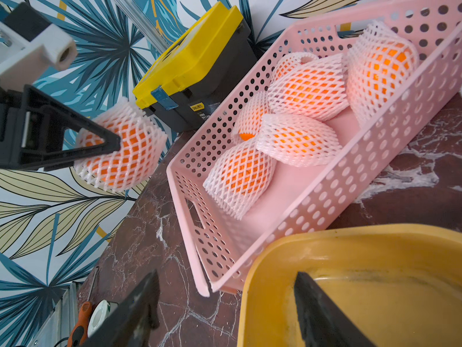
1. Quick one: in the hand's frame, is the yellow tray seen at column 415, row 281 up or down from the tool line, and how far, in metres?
down 0.051
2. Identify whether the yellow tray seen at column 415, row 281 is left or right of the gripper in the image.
right
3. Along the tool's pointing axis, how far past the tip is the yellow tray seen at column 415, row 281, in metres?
0.038
